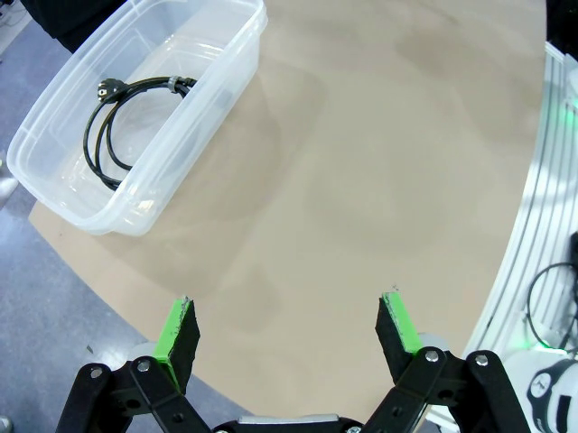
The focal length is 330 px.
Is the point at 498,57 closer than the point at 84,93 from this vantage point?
No

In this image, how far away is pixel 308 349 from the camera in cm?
33.1

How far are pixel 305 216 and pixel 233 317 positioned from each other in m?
0.138

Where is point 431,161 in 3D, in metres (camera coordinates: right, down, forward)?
(0.183, -0.078, 0.389)

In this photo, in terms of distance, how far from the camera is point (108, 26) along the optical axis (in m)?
0.338

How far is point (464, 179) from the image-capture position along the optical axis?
15.00 inches

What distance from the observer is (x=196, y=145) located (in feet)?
1.209

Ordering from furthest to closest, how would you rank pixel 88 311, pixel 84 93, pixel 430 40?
pixel 88 311 → pixel 430 40 → pixel 84 93

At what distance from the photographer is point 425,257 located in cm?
35.5

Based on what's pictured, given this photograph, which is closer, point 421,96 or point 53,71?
point 421,96

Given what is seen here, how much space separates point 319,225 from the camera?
1.209 ft

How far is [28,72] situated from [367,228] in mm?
2520

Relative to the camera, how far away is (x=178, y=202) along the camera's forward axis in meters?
0.380

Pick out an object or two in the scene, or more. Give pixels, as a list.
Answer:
- clear bin (246, 53)

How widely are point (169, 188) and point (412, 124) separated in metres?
0.319

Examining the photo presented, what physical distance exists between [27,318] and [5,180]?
0.838m

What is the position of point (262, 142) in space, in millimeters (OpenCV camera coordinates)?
(-32, -98, 399)

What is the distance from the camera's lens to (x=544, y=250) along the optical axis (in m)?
0.498
